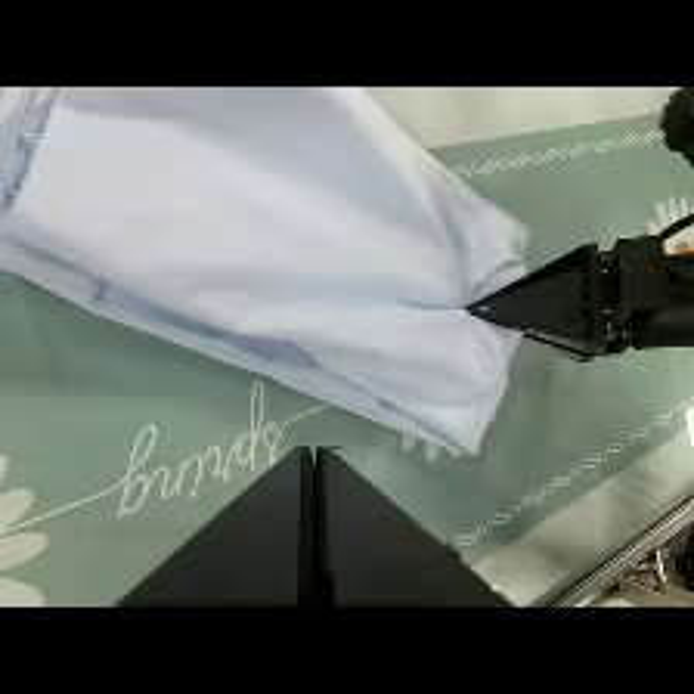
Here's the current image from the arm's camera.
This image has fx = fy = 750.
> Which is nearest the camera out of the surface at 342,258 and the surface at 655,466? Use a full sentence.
Depth-wise, of the surface at 342,258 and the surface at 655,466, the nearer is the surface at 342,258.
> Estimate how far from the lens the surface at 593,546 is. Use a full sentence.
The distance from the camera to the surface at 593,546 is 545mm.
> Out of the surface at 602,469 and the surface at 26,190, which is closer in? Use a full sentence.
Of the surface at 602,469 and the surface at 26,190, the one in front from the camera's view is the surface at 26,190.
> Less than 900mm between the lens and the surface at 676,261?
yes
